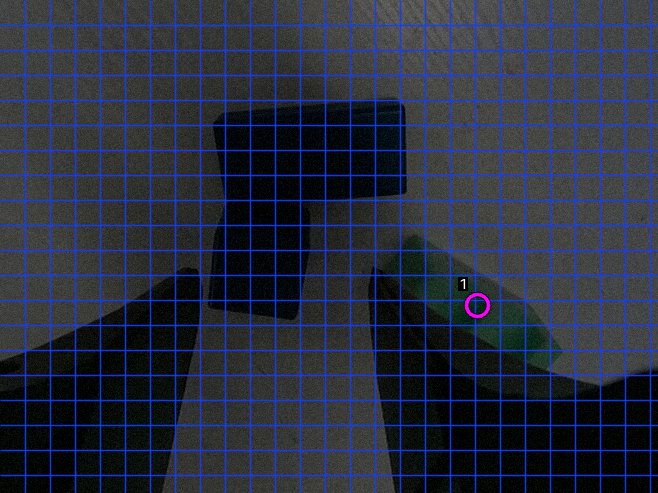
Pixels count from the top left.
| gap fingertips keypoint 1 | 7 centimeters |
